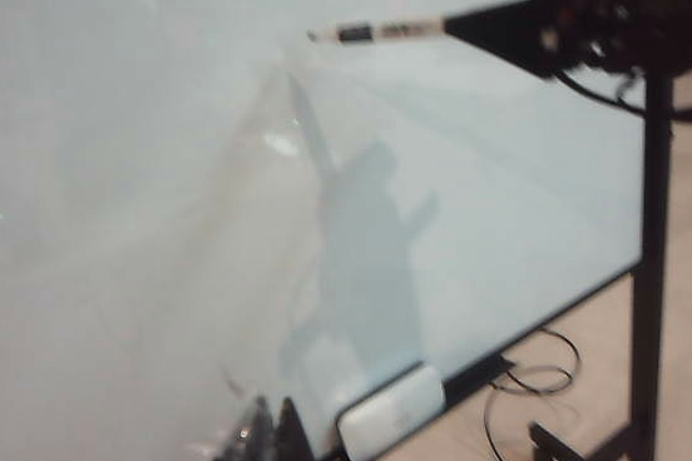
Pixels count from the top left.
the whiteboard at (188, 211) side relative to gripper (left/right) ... Left.
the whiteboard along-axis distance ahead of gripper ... 339 mm.
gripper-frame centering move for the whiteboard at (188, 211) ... 109 mm to the left; 164 mm down.
